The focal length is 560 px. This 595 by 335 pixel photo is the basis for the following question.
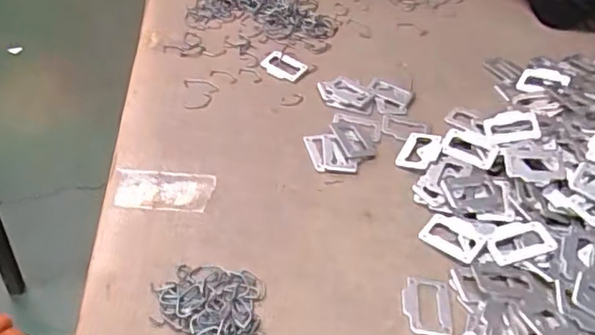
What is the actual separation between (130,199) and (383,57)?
1.193 ft

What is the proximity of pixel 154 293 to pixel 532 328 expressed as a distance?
0.926 feet

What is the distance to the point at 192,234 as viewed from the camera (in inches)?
19.09

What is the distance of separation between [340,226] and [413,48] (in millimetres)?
328

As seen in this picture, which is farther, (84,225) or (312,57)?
(84,225)

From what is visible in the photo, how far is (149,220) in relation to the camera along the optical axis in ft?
1.594

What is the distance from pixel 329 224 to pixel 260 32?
0.317 metres

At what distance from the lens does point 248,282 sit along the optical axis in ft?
1.469

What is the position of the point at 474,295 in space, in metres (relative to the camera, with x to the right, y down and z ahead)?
(0.141, 0.102, 0.461)

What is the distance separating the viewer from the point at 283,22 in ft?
2.418

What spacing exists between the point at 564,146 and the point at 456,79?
0.158 meters

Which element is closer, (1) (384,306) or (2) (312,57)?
(1) (384,306)

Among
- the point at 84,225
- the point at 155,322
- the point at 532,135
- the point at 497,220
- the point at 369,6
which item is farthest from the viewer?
the point at 84,225

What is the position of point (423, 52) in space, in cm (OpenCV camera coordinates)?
(16.3, -14.9, 73.2)

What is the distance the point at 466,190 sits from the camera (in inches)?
21.06

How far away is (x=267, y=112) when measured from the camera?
601 millimetres

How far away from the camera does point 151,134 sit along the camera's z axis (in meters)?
0.553

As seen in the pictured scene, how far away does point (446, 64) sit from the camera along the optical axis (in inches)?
28.34

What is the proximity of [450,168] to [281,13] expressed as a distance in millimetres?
331

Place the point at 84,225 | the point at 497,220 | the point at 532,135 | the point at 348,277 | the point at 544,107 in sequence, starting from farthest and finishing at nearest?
1. the point at 84,225
2. the point at 544,107
3. the point at 532,135
4. the point at 497,220
5. the point at 348,277

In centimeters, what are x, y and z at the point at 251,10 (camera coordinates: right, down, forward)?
(-6.2, -21.3, 75.1)

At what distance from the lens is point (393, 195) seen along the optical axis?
539 millimetres

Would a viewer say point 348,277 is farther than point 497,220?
No
